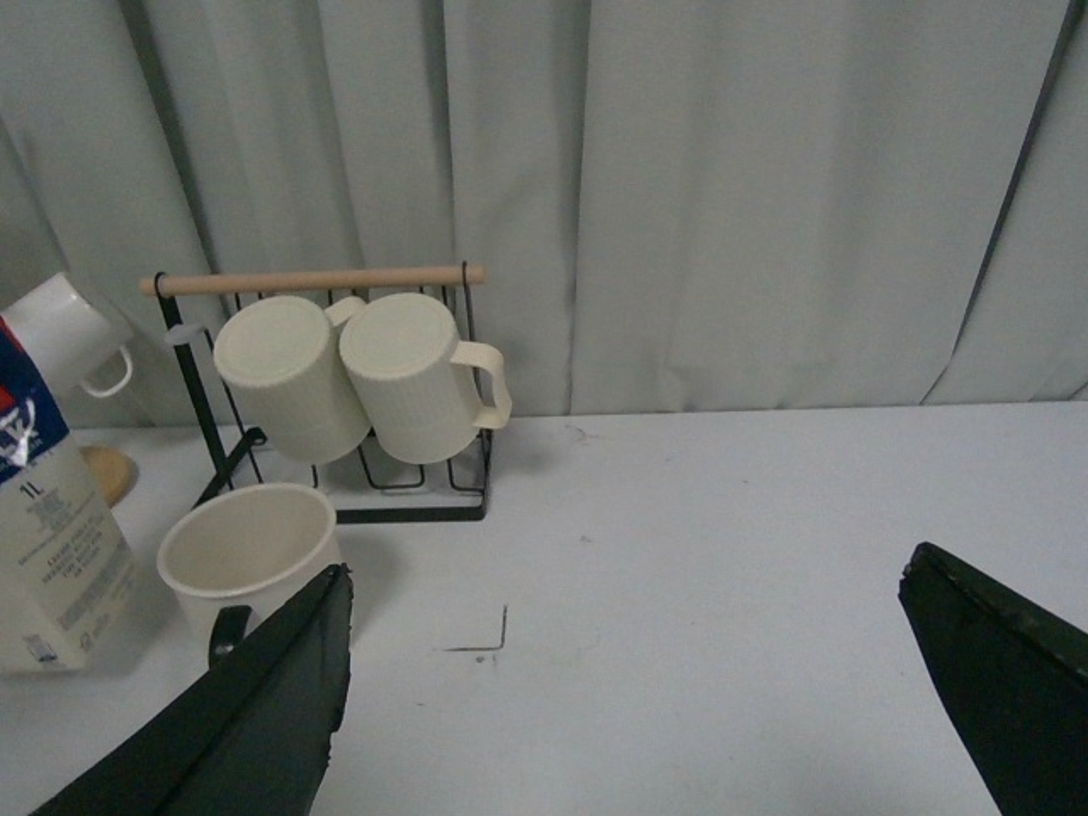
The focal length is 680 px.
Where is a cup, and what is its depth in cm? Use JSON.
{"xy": [410, 364], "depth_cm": 41.6}
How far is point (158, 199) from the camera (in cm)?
50.4
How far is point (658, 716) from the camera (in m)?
0.370
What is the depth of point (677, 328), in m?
0.581
